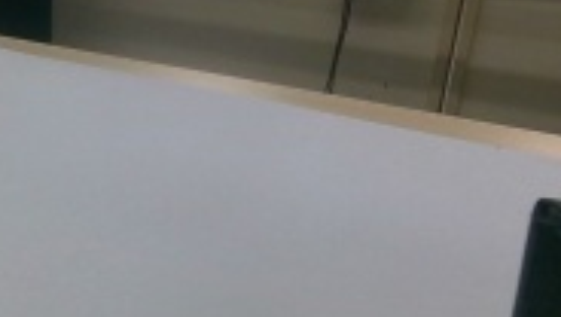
Query: Of the two, point column 474, row 306 and point column 239, row 187, which is closest to the camera?
Result: point column 474, row 306
Query: Identify whichever of point column 214, row 65 and point column 102, row 129 lies farther from the camera.
Result: point column 214, row 65
Query: Depth estimate for point column 492, row 1, please. Give it in inches.
Result: 58.5 in
Query: So how much further back is point column 483, row 105 than point column 333, row 144, then in inches?
Result: 44.6 in
